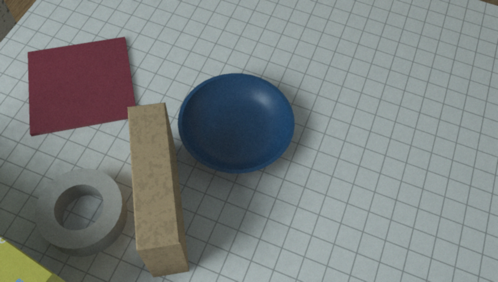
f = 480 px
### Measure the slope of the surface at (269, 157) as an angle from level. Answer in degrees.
50°

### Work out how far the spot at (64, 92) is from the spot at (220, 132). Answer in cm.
12.8 cm

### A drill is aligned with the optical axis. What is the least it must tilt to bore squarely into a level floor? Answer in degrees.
29°

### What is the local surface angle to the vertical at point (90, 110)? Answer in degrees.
90°

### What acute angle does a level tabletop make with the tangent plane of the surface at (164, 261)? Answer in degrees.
90°

